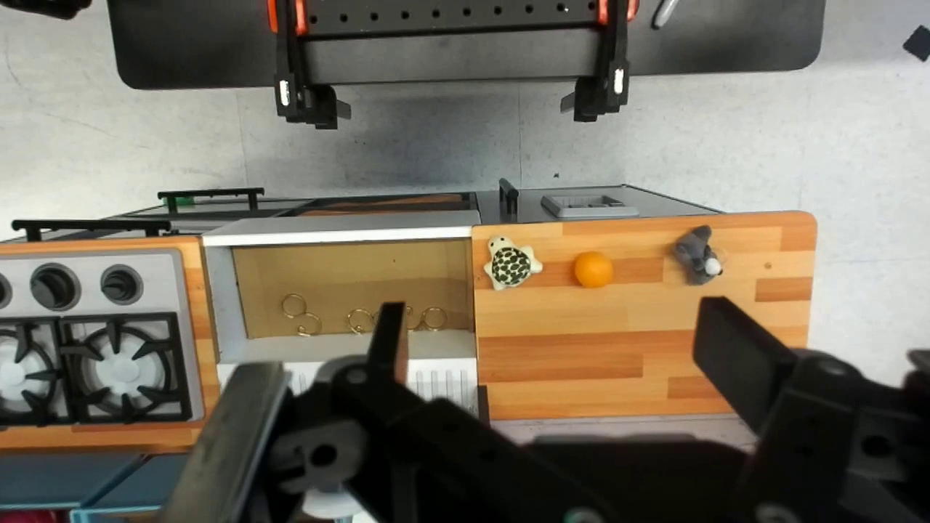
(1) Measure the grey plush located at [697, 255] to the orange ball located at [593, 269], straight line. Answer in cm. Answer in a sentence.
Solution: The orange ball located at [593, 269] lies at a distance from the grey plush located at [697, 255] of about 11.5 cm.
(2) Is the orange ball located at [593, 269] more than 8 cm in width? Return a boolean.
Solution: false
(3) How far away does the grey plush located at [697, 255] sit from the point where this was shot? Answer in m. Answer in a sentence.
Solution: Seen from the camera, the grey plush located at [697, 255] lies at a depth of 0.596 m.
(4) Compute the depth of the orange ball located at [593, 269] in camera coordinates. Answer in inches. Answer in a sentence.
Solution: The range from the camera to the orange ball located at [593, 269] is 24.0 in.
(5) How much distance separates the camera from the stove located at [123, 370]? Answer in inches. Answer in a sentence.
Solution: Relative to the camera, the stove located at [123, 370] sits at a depth of 25.9 in.
